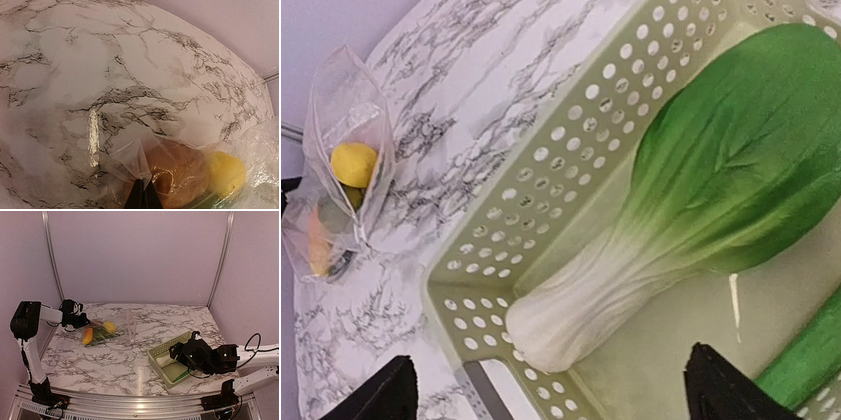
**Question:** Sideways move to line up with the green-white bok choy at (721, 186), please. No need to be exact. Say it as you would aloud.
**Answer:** right seven centimetres

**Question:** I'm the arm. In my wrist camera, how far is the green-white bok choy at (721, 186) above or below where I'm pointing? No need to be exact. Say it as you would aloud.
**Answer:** up three centimetres

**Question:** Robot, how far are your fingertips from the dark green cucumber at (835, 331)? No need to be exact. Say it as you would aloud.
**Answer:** fourteen centimetres

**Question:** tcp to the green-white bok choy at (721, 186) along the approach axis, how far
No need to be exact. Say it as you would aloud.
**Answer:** seven centimetres

